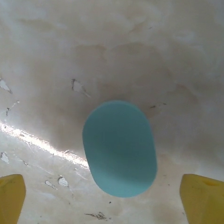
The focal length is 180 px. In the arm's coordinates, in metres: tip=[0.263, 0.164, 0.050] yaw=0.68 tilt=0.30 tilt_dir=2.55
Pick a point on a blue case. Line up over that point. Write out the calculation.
Blue case: pixel (119, 148)
Where the gripper would land: (105, 170)
Offset right in the image ≈ 0.008 m
Offset up in the image ≈ 0.013 m
Image right, in the arm's axes = (cos(yaw), sin(yaw)) = (cos(0.68), sin(0.68)) = (0.778, 0.629)
Image up, in the arm's axes = (-sin(yaw), cos(yaw)) = (-0.629, 0.778)
Move = offset right × image right + offset up × image up = 0.008 × (0.778, 0.629) + 0.013 × (-0.629, 0.778) = (-0.002, 0.015) m
New position = tip + move = (0.263, 0.164) + (-0.002, 0.015) = (0.261, 0.179) m
Length of the move = √((-0.002)² + 0.015²) = 0.015 m
Already lined up (within 0.02 m)? 0.015 < 0.02, so yes
